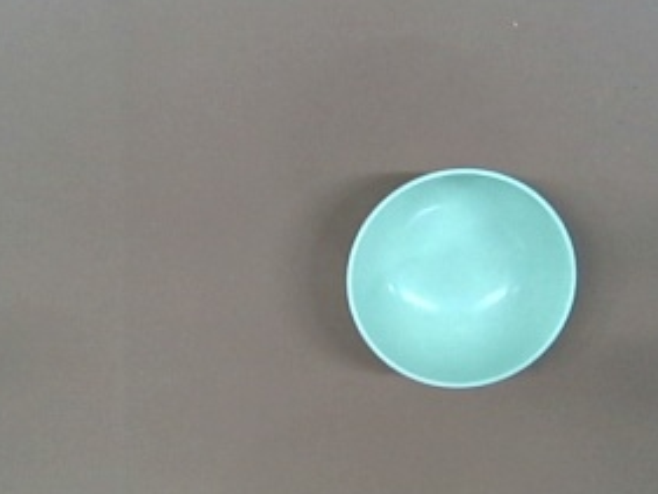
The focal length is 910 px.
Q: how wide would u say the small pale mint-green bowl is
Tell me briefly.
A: Maybe 13.7 cm.
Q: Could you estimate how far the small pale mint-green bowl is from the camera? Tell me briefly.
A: Roughly 57.9 cm.
